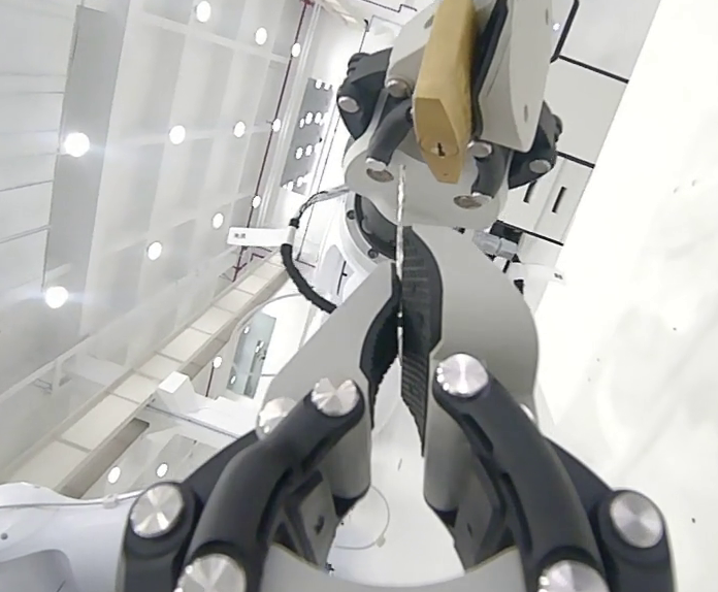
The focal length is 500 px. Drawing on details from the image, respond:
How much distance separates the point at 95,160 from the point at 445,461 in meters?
5.280

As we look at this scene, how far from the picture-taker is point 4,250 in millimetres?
4145

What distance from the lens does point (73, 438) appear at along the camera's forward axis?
206.21 inches

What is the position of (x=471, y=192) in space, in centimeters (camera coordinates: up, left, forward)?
(4.5, -4.9, 20.4)

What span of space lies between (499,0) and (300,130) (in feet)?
24.049

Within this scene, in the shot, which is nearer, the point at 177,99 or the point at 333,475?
the point at 333,475

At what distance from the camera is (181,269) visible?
21.204 feet

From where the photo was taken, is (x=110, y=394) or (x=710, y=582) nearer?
(x=710, y=582)

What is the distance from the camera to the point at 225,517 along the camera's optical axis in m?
0.077

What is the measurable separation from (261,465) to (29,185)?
4.958m

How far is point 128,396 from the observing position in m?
5.639

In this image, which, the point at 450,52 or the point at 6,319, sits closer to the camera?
the point at 450,52

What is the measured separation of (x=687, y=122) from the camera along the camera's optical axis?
0.380 m

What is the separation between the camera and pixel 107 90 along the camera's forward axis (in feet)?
14.263

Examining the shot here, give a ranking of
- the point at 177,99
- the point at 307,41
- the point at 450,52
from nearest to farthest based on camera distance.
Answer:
the point at 450,52 → the point at 177,99 → the point at 307,41

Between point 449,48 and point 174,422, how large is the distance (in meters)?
5.997

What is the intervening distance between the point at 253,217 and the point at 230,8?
110.22 inches

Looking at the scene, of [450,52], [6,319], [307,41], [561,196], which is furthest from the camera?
[307,41]

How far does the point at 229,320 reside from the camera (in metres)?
7.098

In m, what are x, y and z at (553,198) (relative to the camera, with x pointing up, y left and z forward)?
(0.380, -0.756, 1.841)

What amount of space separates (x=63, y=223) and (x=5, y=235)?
0.646 meters

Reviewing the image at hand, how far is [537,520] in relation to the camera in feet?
0.243

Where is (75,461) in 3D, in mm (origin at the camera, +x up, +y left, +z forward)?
(-1637, 2800, 5025)
